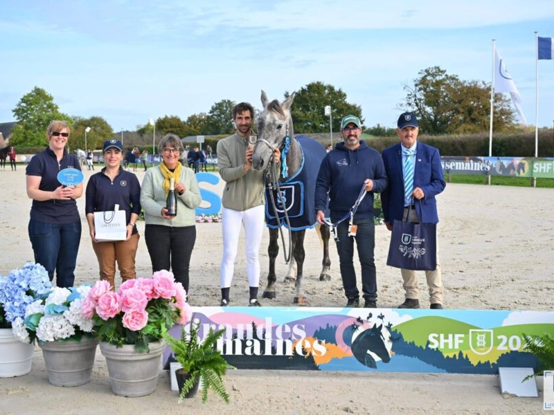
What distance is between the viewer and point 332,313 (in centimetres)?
434

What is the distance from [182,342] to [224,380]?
0.52 meters

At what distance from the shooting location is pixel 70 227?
5429 millimetres

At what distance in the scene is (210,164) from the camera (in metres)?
43.7

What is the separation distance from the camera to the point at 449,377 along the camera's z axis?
439 cm

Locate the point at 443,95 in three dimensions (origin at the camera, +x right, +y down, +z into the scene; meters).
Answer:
(14.50, -9.80, 50.97)

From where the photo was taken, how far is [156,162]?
48820 millimetres

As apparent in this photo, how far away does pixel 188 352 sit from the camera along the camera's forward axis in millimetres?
3928

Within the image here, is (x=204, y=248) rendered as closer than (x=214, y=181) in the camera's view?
Yes

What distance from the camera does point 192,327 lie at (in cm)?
417

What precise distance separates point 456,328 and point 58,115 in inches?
3123

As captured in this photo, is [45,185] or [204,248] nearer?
[45,185]

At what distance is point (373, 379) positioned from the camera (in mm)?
4318

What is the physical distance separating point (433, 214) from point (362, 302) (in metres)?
1.44

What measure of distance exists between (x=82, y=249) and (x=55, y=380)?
634 cm

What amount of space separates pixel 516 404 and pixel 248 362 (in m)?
1.85

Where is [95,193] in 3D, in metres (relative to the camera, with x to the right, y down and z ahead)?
(-1.69, -0.13, 5.45)

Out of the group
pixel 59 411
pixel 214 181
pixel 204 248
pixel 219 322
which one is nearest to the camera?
pixel 59 411

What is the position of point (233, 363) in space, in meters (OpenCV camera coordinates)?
(-0.33, 1.16, 4.33)

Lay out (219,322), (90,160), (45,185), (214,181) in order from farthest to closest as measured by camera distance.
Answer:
(90,160) > (214,181) > (45,185) > (219,322)

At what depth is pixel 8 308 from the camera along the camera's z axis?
13.6 feet

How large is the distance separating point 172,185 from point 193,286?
2292 mm
